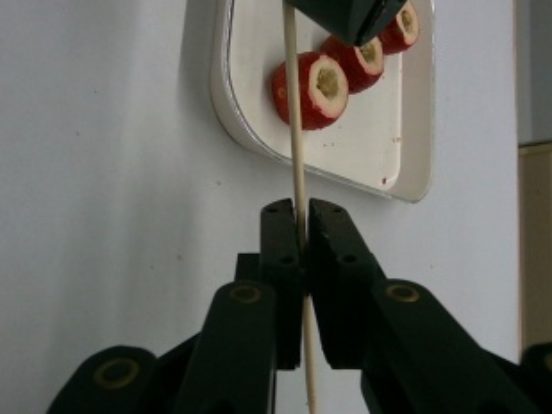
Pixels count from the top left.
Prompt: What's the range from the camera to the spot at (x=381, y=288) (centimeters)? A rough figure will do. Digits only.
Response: 7

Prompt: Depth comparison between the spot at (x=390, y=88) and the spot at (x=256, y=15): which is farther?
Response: spot at (x=390, y=88)

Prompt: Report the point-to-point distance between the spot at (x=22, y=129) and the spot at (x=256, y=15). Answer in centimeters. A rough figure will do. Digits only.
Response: 10

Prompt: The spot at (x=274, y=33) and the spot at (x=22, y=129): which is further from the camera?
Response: spot at (x=274, y=33)

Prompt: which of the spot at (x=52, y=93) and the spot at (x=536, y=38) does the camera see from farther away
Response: spot at (x=536, y=38)

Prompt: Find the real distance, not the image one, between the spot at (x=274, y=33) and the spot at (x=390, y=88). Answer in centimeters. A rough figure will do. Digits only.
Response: 9

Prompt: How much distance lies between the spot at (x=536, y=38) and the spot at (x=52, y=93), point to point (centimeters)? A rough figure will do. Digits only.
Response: 166

